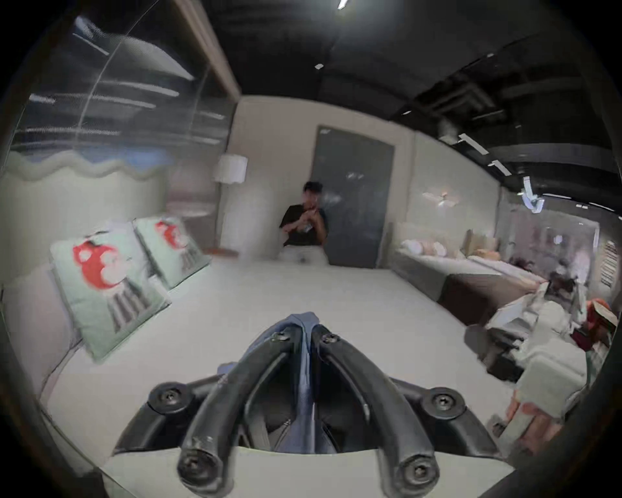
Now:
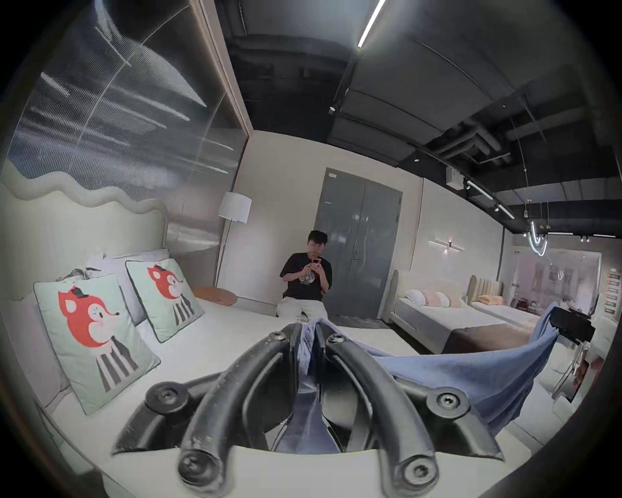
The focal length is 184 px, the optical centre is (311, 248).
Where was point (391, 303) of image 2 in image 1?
[388, 254]
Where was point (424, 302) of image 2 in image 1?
[421, 251]
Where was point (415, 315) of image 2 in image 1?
[412, 263]
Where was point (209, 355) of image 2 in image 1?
[217, 292]
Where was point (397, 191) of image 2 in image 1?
[389, 145]
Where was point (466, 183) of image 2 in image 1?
[459, 137]
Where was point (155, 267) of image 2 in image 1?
[161, 223]
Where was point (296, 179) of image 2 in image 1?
[288, 137]
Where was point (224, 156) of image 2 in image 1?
[215, 127]
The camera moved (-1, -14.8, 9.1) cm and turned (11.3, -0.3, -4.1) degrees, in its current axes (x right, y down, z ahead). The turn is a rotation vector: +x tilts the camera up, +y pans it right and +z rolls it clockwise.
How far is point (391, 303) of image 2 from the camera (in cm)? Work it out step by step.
Same point in image 1: (388, 254)
Lens distortion: too large to triangulate
Depth ~ 291.2 cm
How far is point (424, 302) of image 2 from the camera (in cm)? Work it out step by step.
Same point in image 1: (421, 251)
Lens distortion: too large to triangulate
Depth ~ 248.9 cm
